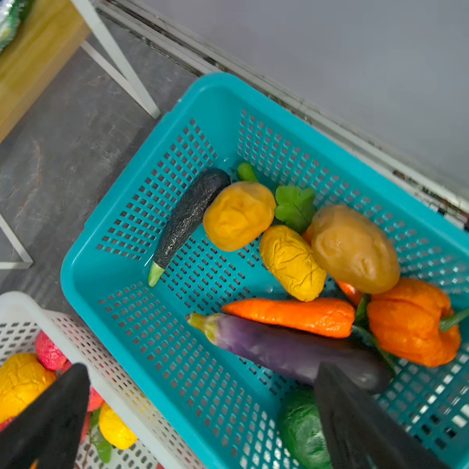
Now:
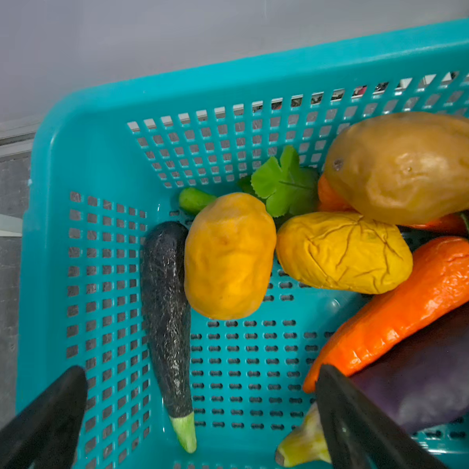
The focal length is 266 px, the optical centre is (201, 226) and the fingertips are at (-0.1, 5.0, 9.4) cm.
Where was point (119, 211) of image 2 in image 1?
[205, 145]
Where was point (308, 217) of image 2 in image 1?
[291, 231]
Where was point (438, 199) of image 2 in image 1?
[343, 268]
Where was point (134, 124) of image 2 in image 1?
[244, 112]
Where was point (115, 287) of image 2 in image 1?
[175, 179]
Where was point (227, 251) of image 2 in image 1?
[238, 210]
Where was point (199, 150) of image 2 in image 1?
[267, 150]
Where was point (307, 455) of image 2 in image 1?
[200, 326]
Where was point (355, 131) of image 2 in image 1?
[340, 208]
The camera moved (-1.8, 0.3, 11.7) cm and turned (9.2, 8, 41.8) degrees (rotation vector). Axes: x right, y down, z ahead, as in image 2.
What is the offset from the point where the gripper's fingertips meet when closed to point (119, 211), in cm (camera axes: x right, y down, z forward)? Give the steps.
Match in image 1: (205, 145)
Lens distortion: small, but non-square pixels can throw off triangulation
Estimated depth ~ 19.9 cm
Right of the camera = (x - centre x) * depth / focal length = (119 - 201) * 19.9 / 266 = -6.1 cm
Down from the camera = (y - centre y) * depth / focal length = (211 - 226) * 19.9 / 266 = -1.1 cm
From the fingertips = (right, down, depth) - fingertips = (-6.1, -1.1, 19.9) - (-0.1, 5.0, 9.4) = (-6.0, -6.1, 10.5) cm
Between the fingers? no
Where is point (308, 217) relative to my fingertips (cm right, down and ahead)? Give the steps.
Match in image 1: (291, 231)
Lens distortion: small
Without the rotation = (291, 231) rotated by (-9.2, -8, -41.8) degrees = (250, 223)
Shift in x = 250 - 308 = -58 px
Pixels from centre = 250 - 201 = 49 px
Depth = (focal length * move right - pixels from centre * move ahead) / shift = (266 * (-1.8) - 49 * 11.7) / (-58) = (-478.8 - 573.3) / (-58) = -1052.1 / (-58) = 18.1 cm
Right of the camera = (x - centre x) * depth / focal length = (308 - 201) * 18.1 / 266 = 7.3 cm
Down from the camera = (y - centre y) * depth / focal length = (217 - 226) * 18.1 / 266 = -0.6 cm
From the fingertips = (right, down, depth) - fingertips = (7.3, -0.6, 18.1) - (-0.1, 5.0, 9.4) = (7.4, -5.6, 8.7) cm
Between the fingers? no
